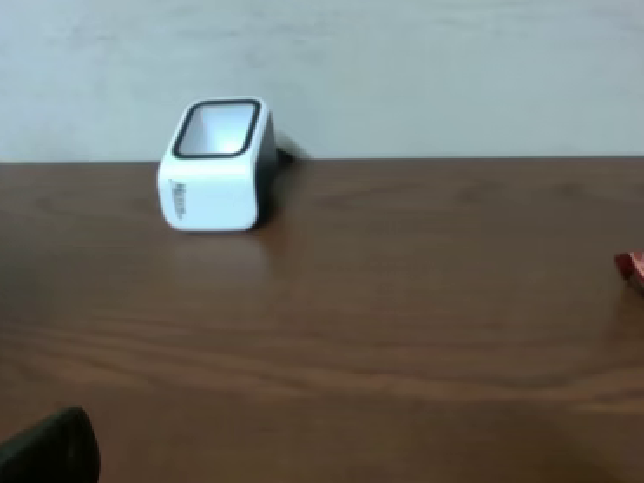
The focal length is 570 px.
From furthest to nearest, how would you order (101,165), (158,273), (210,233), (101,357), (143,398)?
(101,165) > (210,233) > (158,273) > (101,357) > (143,398)

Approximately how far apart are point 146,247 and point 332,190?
0.602 feet

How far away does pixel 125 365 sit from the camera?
374mm

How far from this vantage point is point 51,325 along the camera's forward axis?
1.376 ft

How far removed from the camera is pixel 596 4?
0.50 meters

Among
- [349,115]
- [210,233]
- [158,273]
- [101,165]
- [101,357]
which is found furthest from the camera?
[101,165]

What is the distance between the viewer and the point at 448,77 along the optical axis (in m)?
0.56

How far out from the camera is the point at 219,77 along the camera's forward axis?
60.9 cm

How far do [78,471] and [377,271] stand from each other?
34.9 centimetres

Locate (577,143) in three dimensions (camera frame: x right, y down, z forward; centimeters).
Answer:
(26.6, -10.2, 56.5)

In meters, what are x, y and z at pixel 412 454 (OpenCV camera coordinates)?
(0.047, 0.110, 0.288)

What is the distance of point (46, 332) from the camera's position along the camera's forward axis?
0.41 m

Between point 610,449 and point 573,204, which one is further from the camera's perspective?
point 573,204

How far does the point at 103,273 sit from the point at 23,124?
1.068ft

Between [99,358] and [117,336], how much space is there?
0.073 feet

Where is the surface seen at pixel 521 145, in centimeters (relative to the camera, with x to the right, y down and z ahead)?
(21.1, -10.2, 57.9)

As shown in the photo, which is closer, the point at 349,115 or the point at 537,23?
the point at 537,23

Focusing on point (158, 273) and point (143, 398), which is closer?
point (143, 398)

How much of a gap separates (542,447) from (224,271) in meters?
0.27

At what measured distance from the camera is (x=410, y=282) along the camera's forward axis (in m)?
0.42

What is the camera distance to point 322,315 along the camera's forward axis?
395 millimetres

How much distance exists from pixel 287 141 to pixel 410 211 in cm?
18.9

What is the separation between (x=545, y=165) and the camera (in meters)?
0.56
